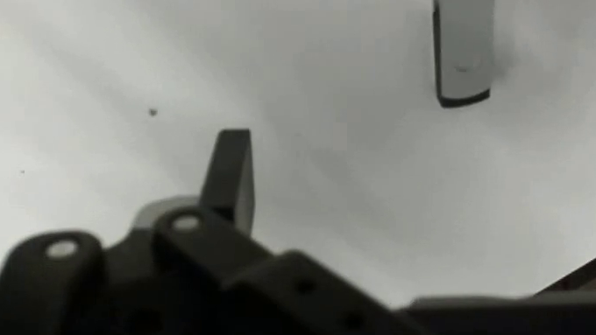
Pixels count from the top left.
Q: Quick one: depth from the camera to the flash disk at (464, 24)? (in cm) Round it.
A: approximately 21 cm
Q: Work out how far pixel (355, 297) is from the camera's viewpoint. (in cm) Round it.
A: approximately 9 cm
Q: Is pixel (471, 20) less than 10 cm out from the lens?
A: no
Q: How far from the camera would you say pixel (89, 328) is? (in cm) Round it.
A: approximately 10 cm
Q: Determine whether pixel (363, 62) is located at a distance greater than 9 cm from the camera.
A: yes
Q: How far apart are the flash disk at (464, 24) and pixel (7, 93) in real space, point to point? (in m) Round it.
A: approximately 0.15 m
